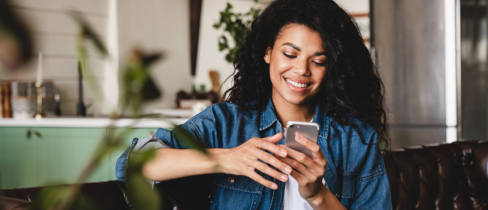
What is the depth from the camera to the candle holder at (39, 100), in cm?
290.0
